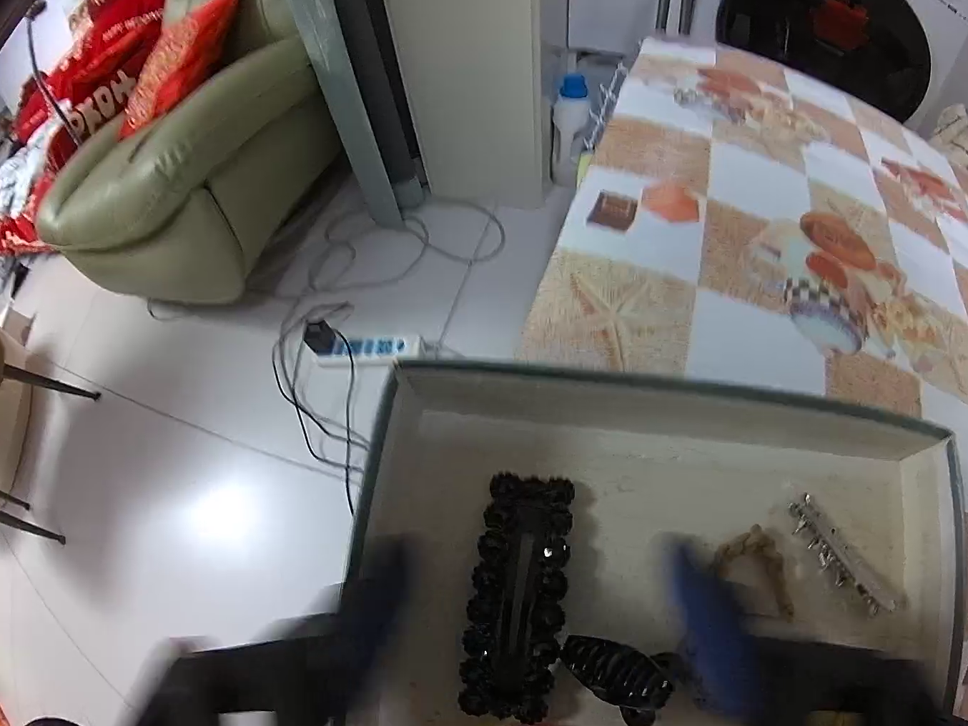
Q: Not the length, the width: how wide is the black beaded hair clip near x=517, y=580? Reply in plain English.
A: It's about 2.6 cm across.
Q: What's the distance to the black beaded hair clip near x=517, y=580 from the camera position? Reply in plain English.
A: 12.9 cm from the camera.
